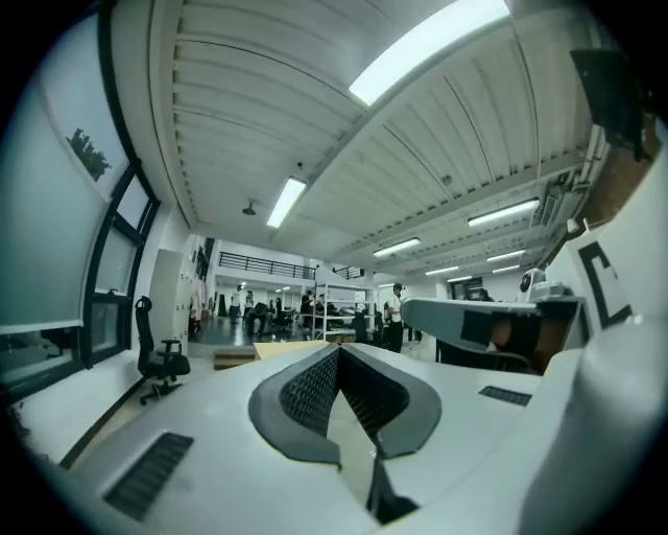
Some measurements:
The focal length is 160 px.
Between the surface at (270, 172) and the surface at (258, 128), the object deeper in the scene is the surface at (270, 172).
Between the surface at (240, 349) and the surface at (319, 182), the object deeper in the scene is the surface at (240, 349).
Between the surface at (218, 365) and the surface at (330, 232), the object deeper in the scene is the surface at (330, 232).
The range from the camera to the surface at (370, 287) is 461 centimetres.
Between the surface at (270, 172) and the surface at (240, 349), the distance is 333 centimetres.
